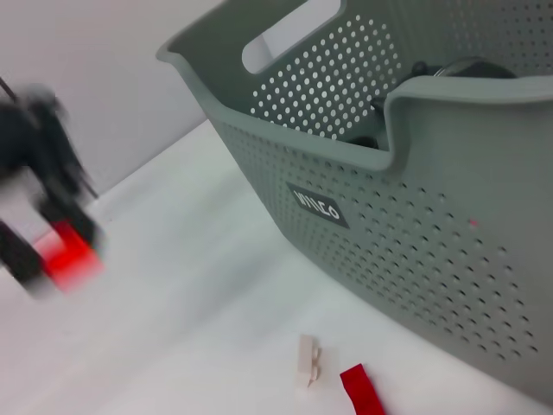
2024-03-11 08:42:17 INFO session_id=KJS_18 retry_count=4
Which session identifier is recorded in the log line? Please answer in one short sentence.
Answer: The recorded session identifier is KJS_18.
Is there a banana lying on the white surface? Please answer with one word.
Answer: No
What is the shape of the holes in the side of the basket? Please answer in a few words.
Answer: Small and round
Tell me the distance from the viewpoint to the bin at (415, 234). Report lengths in inches. Reply in plain English.
Answer: From where the picture was taken, the bin at (415, 234) is about 9.3 inches away.
How much further away from here is the spot at pixel (216, 93) than the spot at pixel (507, 194) in inches? Reply in plain English.
Answer: Taking the spot at pixel (507, 194) as the reference, the spot at pixel (216, 93) is farther away by 10.3 inches.
Do you think the spot at pixel (188, 133) or the spot at pixel (397, 112) is closer to the camera? Reply in plain English.
Answer: Of the spot at pixel (188, 133) and the spot at pixel (397, 112), the lower depth value goes to the spot at pixel (397, 112).
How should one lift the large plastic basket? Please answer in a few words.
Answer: Grip it by its handle openings
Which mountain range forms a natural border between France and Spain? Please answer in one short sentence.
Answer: The Pyrenees form a natural border between France and Spain.
distance camera the spot at pixel (64, 393)
Report lengths in inches. Reply in plain English.
Answer: In this image, the depth of the spot at pixel (64, 393) is roughly 18.0 inches.
